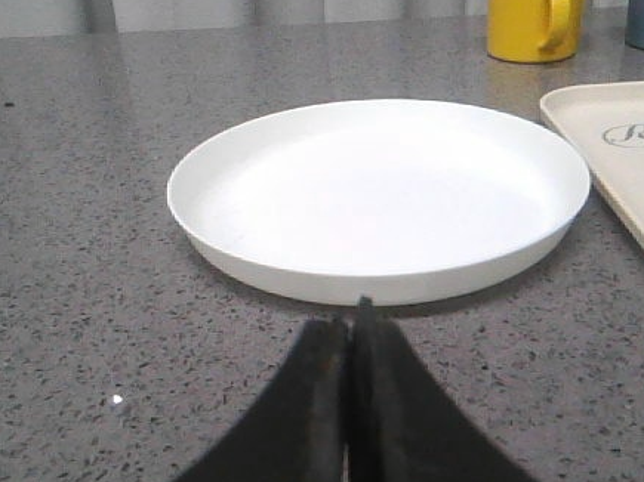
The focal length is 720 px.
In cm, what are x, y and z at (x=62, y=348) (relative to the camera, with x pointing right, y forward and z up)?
(-9.0, 26.0, -3.7)

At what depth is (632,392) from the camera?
0.714 feet

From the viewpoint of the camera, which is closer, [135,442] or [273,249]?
[135,442]

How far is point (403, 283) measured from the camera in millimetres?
251

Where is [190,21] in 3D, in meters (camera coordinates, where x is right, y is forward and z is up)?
(-0.128, 0.704, 0.214)

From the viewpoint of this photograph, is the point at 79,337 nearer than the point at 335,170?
Yes

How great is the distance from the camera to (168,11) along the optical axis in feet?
2.294

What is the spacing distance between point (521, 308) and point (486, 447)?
0.187 m

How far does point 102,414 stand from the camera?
22.7cm

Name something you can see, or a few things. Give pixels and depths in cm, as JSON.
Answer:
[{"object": "white plate", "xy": [381, 195], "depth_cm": 35.1}]

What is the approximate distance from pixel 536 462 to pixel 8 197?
0.965ft

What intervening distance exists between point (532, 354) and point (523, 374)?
1.1cm

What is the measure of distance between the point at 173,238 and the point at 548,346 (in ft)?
0.558

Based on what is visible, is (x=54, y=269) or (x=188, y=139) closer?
(x=54, y=269)

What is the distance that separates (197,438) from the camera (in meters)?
0.215

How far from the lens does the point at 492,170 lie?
1.193 ft

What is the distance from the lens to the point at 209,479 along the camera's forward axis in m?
0.074

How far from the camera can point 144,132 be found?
45.7cm
